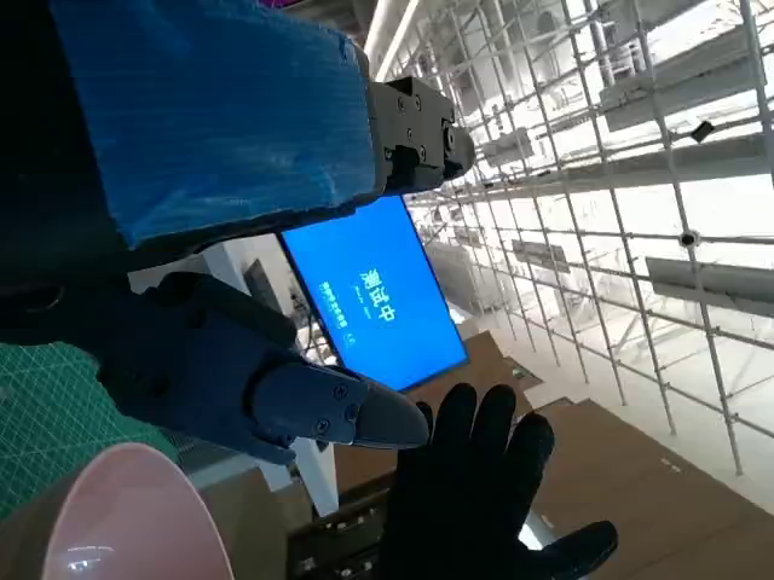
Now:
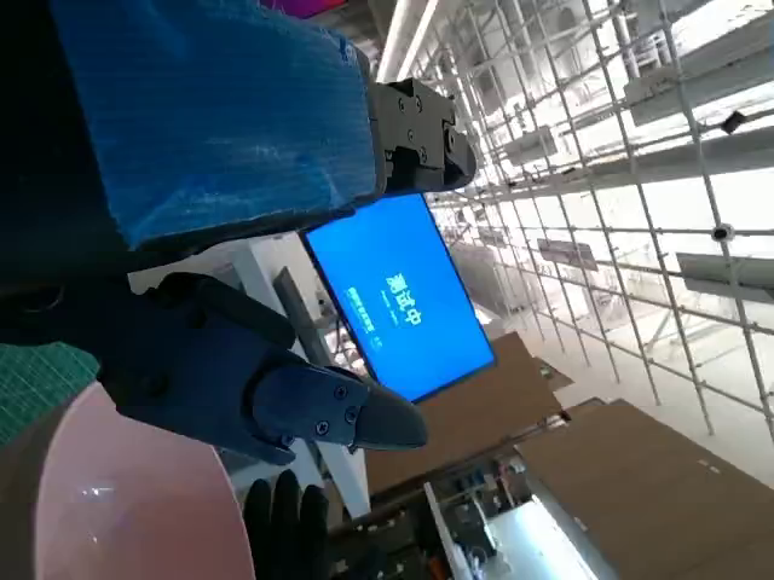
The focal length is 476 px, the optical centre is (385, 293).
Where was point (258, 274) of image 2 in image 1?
[229, 268]
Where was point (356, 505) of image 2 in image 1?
[324, 503]
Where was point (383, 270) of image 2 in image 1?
[358, 265]
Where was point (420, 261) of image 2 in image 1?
[395, 257]
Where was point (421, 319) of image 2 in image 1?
[395, 316]
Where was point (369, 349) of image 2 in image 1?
[342, 345]
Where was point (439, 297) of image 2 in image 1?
[413, 294]
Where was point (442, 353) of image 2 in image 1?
[415, 350]
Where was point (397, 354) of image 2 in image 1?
[369, 351]
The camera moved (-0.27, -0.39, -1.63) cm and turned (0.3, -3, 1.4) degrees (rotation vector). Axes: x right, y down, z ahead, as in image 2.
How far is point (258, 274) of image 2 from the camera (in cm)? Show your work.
In image 1: (229, 268)
Lens distortion: small
Corrected for the turn = (229, 268) rotated by (-0.3, 3, -1.4) degrees = (256, 274)
Parallax in x = 256 - 258 = -2 px, too small to triangulate
Estimated depth ≈ 103.6 cm
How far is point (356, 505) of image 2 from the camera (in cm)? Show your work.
In image 1: (324, 503)
Lens distortion: small
Corrected for the turn = (324, 503) rotated by (-0.3, 3, -1.4) degrees = (354, 506)
Parallax in x = 354 - 356 = -2 px, too small to triangulate
Estimated depth ≈ 116.2 cm
